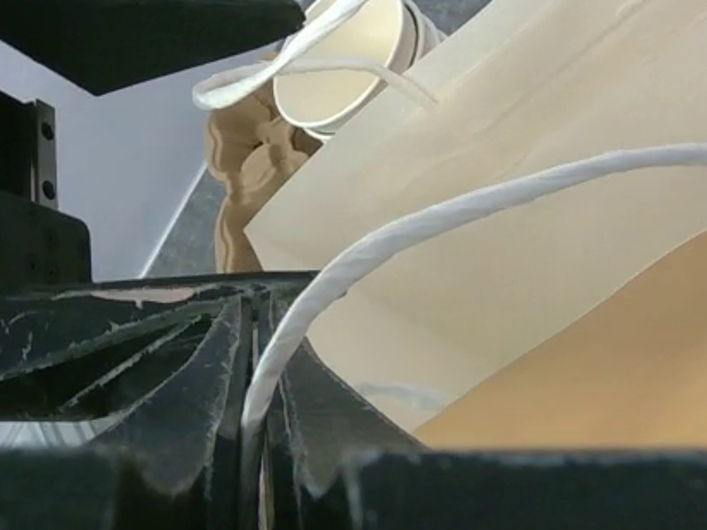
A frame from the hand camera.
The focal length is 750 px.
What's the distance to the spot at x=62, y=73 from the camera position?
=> Approximately 8.3 in
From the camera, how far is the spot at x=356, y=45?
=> Approximately 15.4 in
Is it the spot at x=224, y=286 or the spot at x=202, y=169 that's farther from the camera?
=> The spot at x=202, y=169
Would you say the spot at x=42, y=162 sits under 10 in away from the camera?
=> Yes
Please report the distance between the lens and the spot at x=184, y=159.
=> Approximately 31.9 in
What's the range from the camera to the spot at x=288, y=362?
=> Approximately 4.2 in
